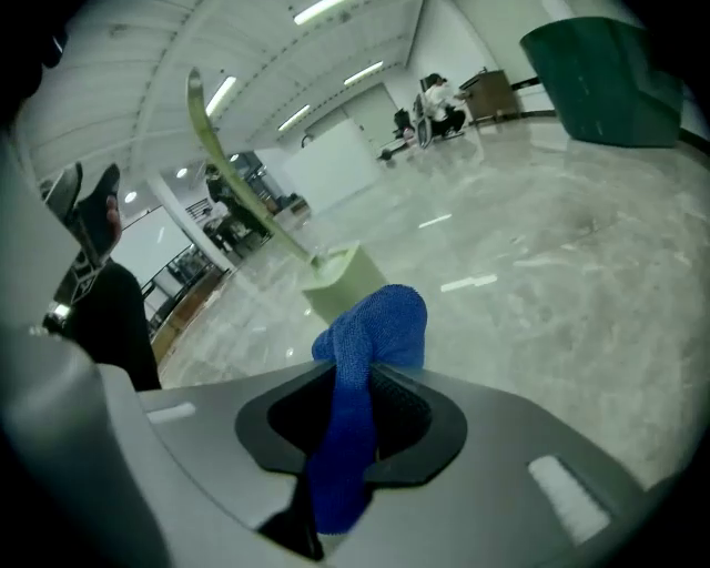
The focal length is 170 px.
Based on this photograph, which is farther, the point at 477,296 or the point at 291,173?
the point at 291,173

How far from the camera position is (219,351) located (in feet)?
1.583

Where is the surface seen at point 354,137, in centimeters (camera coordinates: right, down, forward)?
(-1.8, -108.9, 108.1)

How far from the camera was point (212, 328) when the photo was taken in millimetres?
747

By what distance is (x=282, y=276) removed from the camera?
0.664 metres

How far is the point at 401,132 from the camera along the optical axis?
4.046 metres

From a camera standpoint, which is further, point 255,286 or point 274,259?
point 274,259

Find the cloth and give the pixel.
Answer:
[371,337]

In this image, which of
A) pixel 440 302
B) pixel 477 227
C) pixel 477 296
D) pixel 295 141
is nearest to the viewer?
pixel 477 296

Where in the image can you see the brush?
[334,279]

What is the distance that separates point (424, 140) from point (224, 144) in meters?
4.644

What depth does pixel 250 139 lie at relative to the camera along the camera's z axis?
141.86 inches

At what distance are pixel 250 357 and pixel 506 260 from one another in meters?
0.549

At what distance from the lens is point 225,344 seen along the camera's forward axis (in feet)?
1.613

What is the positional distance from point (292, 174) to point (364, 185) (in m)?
0.666

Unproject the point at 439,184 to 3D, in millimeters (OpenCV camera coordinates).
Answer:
(305, -338, 533)

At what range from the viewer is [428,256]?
287mm

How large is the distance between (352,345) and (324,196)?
62.30 inches

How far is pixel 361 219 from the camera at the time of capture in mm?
678
